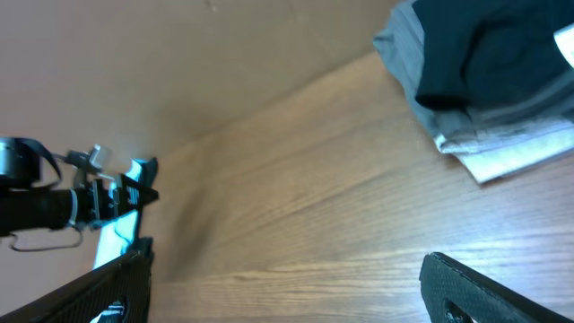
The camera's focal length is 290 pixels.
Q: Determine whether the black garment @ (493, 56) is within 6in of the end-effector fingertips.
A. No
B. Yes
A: A.
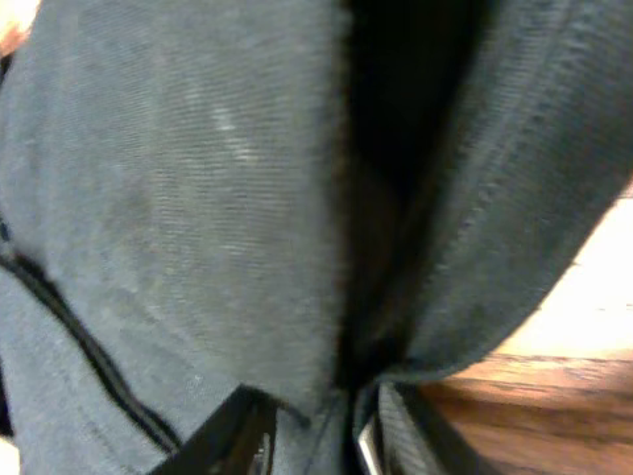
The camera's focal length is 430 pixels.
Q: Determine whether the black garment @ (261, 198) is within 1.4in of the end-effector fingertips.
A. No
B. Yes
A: A.
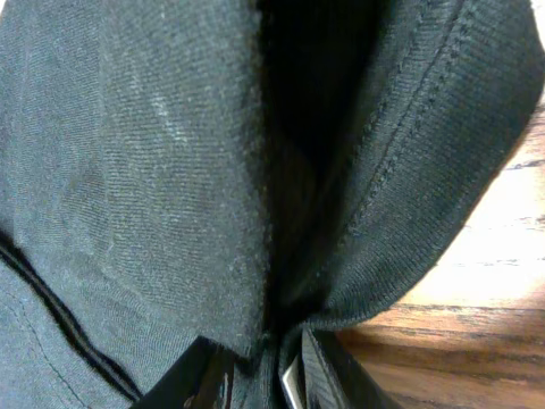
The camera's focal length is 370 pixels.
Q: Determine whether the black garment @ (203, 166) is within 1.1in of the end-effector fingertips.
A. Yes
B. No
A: B.
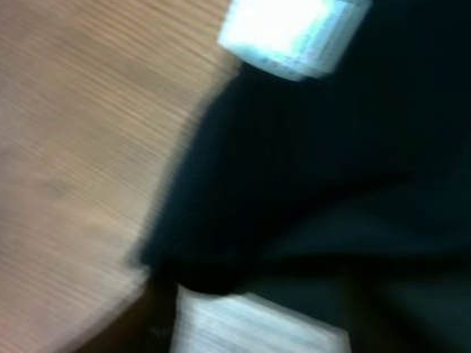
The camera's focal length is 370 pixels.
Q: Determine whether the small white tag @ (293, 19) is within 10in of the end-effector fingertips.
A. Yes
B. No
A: A.
